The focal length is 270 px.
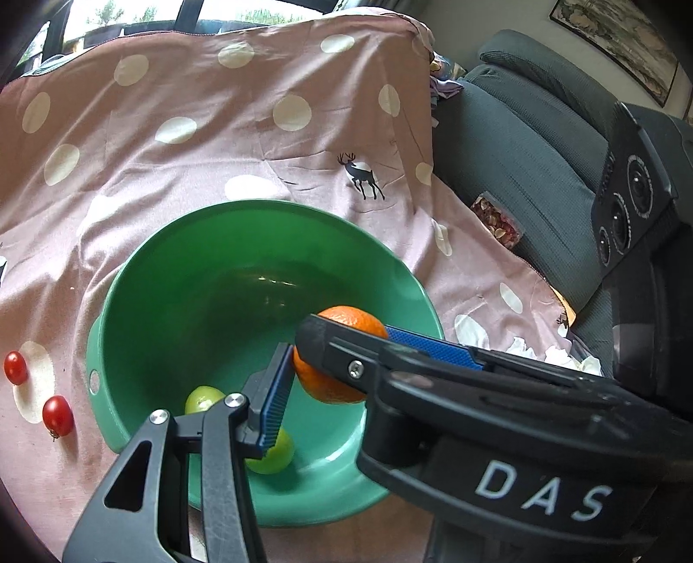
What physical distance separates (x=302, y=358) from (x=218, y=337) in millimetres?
123

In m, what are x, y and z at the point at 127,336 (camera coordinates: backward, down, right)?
(-0.109, 0.030, -0.124)

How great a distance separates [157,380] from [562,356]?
52.3 centimetres

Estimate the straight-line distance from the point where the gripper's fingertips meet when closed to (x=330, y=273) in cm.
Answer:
11.4

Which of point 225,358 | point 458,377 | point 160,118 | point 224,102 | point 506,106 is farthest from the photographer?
point 506,106

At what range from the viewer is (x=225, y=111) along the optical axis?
0.338 meters

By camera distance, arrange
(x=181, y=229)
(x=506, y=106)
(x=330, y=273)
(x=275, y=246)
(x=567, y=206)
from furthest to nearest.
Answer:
(x=506, y=106) → (x=567, y=206) → (x=330, y=273) → (x=275, y=246) → (x=181, y=229)

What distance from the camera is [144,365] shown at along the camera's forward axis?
0.125 metres

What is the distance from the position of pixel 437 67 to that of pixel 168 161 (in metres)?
0.647

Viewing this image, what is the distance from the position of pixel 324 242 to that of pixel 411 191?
338mm

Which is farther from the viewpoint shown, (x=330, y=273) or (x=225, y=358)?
(x=330, y=273)

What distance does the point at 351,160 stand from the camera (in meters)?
0.427

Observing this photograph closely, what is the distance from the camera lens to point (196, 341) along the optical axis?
0.570 ft

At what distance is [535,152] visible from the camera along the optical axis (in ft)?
1.602

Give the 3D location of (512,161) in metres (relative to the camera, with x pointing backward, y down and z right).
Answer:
(-0.496, -0.290, 0.393)

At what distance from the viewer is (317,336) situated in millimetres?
91

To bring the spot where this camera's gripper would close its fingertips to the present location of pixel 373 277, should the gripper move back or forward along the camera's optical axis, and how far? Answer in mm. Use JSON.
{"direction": "forward", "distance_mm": 85}

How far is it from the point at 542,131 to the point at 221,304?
2.778 feet

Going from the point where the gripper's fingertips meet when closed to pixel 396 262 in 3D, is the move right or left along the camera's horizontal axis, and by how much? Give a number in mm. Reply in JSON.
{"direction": "right", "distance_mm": 37}

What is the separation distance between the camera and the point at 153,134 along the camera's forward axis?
0.888 ft

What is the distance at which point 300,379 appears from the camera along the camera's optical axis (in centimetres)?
10.8

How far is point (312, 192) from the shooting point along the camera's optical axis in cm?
36.3

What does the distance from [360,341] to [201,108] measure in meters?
0.454

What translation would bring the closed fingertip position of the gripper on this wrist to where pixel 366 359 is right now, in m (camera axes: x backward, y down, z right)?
(0.060, -0.014, 0.005)

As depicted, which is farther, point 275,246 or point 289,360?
point 275,246

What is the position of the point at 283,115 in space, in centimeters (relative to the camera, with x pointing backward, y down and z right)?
(-37.6, -28.4, -10.9)
